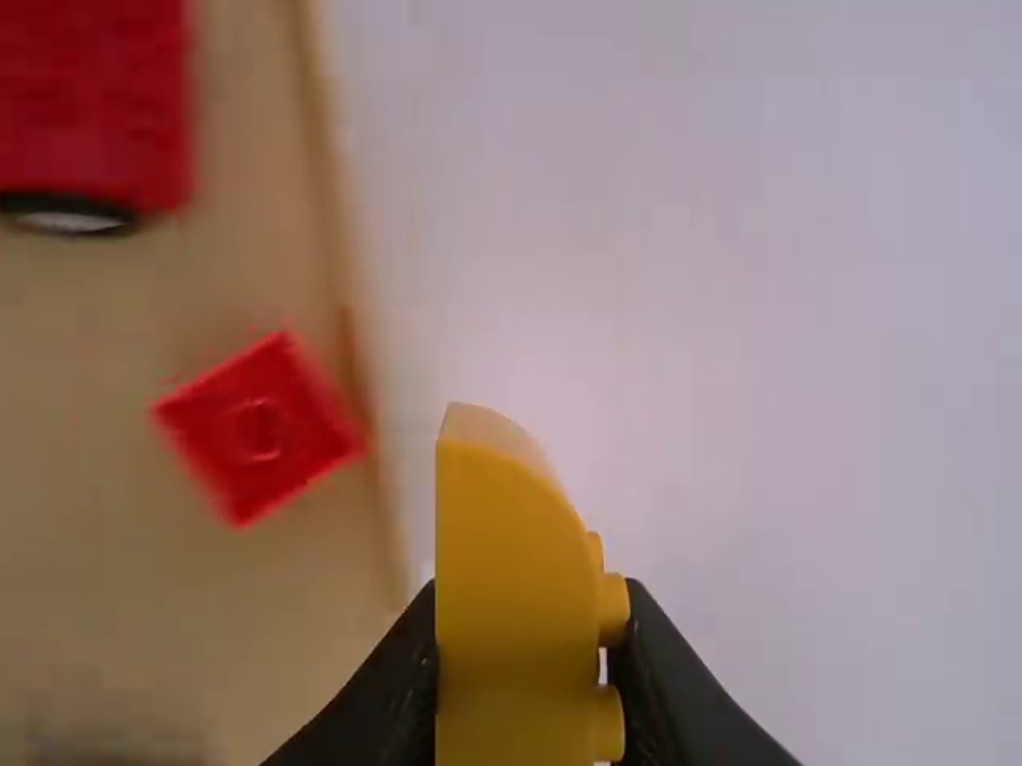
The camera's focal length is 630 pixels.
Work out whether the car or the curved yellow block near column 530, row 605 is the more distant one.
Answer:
The car.
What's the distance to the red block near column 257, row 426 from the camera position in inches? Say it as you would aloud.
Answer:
Five inches.
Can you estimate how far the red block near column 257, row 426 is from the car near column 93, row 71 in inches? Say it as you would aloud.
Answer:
Three inches.
